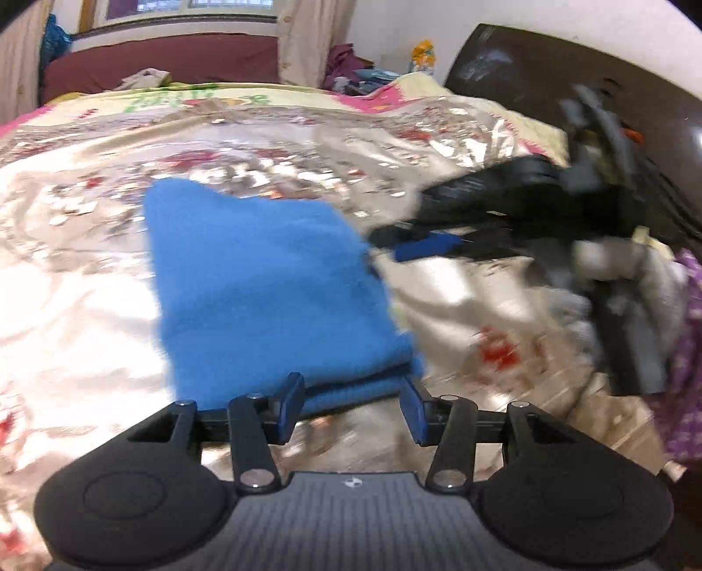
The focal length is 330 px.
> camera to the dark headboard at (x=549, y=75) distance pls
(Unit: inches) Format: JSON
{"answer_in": 35.1}
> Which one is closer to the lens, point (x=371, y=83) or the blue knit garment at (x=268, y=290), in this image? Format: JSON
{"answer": "blue knit garment at (x=268, y=290)"}
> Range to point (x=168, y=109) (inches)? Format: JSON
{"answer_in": 25.2}
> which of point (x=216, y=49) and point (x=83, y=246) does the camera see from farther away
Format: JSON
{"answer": "point (x=216, y=49)"}
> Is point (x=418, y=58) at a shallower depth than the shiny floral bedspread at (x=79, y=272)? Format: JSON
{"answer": false}
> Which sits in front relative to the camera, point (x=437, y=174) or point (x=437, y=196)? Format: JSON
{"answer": "point (x=437, y=196)"}
